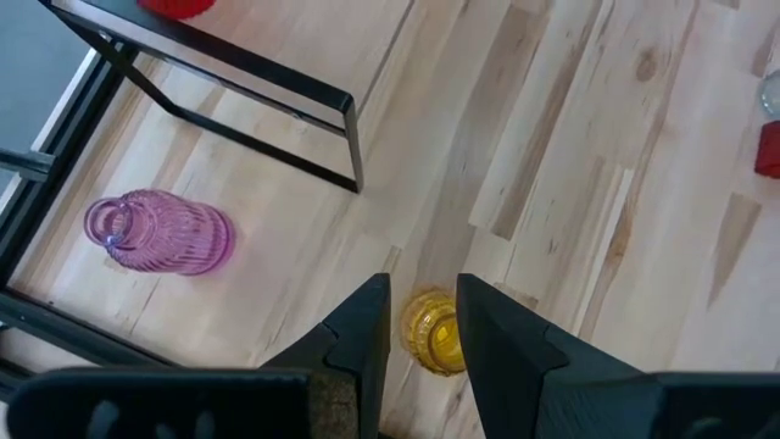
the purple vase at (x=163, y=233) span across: 2.3 inches
